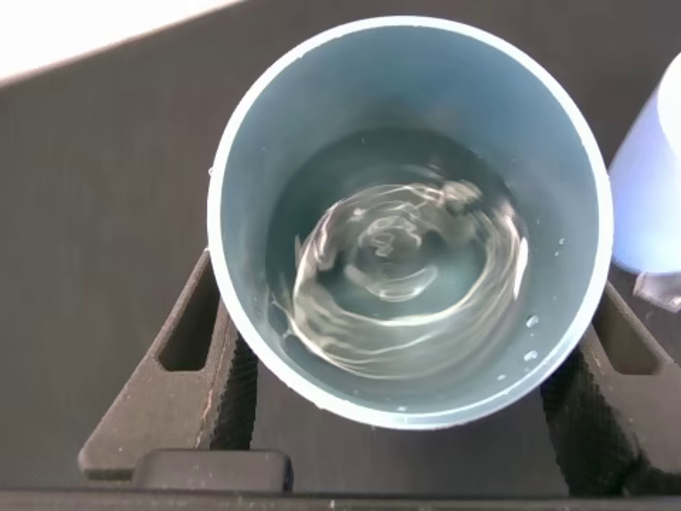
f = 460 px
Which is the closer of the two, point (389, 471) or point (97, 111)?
point (389, 471)
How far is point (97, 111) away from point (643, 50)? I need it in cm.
~37.5 cm
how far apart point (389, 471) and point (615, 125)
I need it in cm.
~23.7 cm
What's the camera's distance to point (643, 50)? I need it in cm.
~28.5 cm
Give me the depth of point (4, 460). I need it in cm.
~25.8 cm
